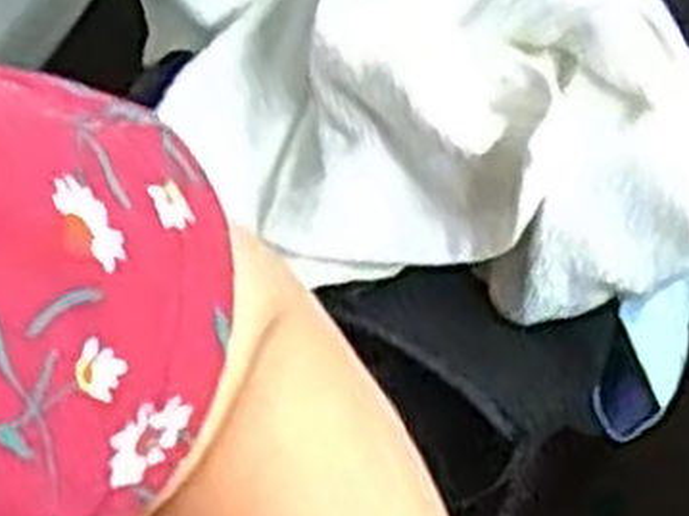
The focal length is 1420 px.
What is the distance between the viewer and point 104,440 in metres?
0.26

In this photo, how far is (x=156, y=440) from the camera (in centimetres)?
27.0

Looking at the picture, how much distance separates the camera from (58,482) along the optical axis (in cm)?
25.2

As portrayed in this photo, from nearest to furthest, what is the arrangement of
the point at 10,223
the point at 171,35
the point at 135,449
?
the point at 10,223 → the point at 135,449 → the point at 171,35

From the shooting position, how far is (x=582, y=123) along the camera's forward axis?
46.7 cm

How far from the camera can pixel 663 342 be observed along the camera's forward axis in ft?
1.75

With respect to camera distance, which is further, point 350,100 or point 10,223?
point 350,100

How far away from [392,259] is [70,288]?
0.27 meters

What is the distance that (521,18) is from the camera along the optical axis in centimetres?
49.1

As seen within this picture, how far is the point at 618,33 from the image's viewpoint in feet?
1.53

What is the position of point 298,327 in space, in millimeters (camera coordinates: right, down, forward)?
(-10, 16, 326)

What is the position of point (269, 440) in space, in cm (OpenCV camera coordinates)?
(-1.6, 3.9, 30.5)

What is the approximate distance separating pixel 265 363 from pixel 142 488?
48mm

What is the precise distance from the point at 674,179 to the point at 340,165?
116 mm

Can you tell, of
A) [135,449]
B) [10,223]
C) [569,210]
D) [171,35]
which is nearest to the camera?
[10,223]

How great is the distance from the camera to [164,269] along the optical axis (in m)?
0.26

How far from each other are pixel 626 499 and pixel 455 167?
0.70 m

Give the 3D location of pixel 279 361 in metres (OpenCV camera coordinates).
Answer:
(-0.014, 0.023, 0.316)

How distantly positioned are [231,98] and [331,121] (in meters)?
0.06

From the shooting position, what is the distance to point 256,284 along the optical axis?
32.3cm

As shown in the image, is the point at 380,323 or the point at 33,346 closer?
the point at 33,346

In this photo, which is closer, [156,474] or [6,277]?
[6,277]

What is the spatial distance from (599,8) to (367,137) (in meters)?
0.09
